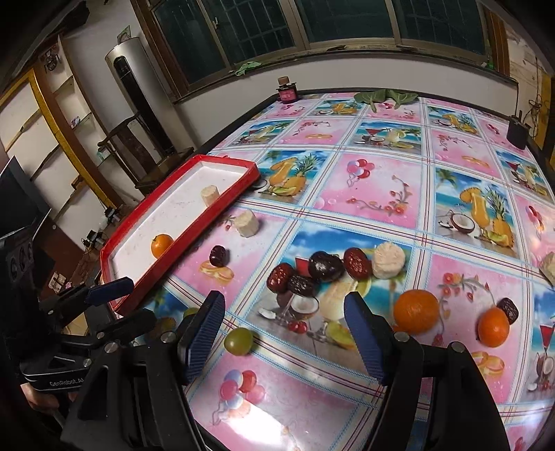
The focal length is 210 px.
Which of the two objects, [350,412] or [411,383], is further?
[350,412]

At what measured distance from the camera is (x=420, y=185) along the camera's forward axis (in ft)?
0.744

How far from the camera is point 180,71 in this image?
1.404m

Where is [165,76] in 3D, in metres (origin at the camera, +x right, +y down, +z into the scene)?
(-1.124, -1.558, 1.359)

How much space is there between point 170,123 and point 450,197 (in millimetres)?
2150

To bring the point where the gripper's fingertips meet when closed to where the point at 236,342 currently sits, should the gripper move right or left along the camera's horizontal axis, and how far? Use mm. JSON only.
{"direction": "left", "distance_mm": 39}

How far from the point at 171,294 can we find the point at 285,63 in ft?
4.855

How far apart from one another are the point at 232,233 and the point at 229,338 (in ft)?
0.464

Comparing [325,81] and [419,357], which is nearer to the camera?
[419,357]

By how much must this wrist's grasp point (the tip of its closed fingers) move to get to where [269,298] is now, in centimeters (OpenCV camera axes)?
(-1.4, 2.0, 6.7)

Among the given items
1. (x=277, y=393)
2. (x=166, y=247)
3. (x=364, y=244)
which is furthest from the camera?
(x=166, y=247)

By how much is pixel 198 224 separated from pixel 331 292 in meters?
0.185

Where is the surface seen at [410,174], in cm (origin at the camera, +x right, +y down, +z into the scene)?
(17.2, -8.8, 24.4)

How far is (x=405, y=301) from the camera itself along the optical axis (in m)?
0.134

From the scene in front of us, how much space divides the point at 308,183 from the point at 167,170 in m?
1.433

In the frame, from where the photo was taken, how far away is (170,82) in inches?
56.21

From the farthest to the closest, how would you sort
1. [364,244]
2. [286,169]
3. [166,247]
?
[286,169] > [166,247] > [364,244]

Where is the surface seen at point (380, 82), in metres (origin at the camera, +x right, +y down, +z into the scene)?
(0.572, -0.917, 0.907)

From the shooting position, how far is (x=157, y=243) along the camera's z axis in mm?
251

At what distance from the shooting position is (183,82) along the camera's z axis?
1.496 metres

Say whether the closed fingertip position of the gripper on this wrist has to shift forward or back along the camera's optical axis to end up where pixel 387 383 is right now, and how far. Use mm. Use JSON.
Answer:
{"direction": "back", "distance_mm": 72}

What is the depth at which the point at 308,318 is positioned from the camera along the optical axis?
0.174 metres

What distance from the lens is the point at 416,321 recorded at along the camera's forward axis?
122 mm

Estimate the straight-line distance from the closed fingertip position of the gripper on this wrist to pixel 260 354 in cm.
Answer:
7.5

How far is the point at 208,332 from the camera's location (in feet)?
0.287

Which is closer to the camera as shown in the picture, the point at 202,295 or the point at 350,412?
the point at 350,412

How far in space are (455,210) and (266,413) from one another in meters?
0.284
